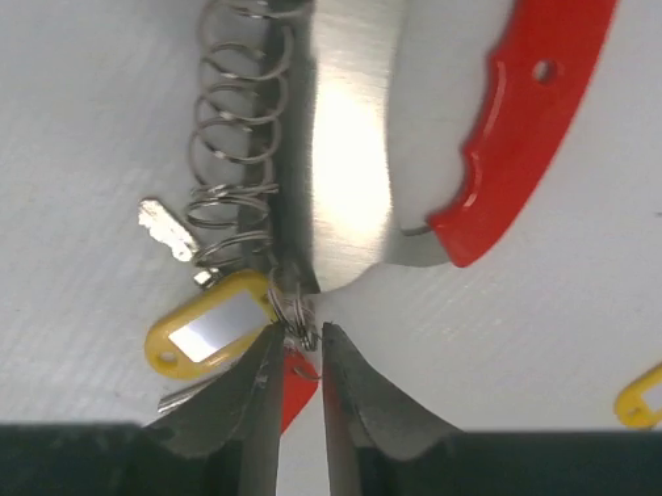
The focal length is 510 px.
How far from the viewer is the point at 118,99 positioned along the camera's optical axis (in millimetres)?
130

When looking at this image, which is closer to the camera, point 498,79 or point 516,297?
point 498,79

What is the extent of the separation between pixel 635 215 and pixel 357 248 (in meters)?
0.092

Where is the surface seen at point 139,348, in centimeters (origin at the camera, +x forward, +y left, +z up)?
(15.8, 6.1, -3.2)

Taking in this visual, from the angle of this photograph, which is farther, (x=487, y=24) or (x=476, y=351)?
(x=476, y=351)

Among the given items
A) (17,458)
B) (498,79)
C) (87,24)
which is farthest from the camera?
(498,79)

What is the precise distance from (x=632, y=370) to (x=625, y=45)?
4.65 inches

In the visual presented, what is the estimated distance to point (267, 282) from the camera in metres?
0.150

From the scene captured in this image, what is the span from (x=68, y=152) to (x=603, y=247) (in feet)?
0.545

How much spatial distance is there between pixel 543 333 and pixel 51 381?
0.167 m

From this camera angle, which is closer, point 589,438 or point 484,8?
point 589,438

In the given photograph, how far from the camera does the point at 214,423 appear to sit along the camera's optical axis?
0.075 m

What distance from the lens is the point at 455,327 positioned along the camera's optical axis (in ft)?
0.575

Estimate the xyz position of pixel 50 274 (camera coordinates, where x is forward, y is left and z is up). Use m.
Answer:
(0.144, 0.082, -0.008)

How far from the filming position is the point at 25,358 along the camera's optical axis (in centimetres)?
15.3

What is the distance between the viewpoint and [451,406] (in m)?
0.188

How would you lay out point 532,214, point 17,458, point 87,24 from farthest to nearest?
point 532,214
point 87,24
point 17,458

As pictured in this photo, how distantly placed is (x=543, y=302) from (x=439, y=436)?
12.0 cm

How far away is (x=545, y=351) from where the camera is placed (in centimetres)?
18.6

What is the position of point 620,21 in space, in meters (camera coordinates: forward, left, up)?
(0.146, -0.079, 0.062)

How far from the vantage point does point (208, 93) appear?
133mm

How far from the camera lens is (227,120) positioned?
0.446ft

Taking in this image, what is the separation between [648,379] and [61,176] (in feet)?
0.713
